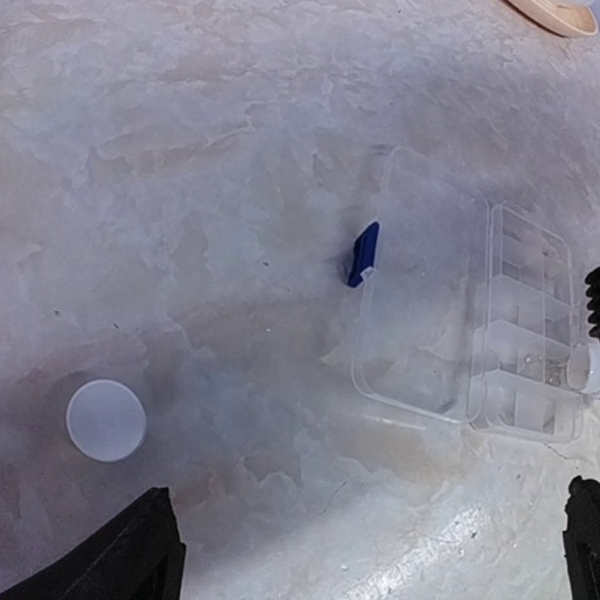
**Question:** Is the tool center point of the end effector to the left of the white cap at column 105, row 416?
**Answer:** nope

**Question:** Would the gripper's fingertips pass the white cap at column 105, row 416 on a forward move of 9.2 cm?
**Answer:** yep

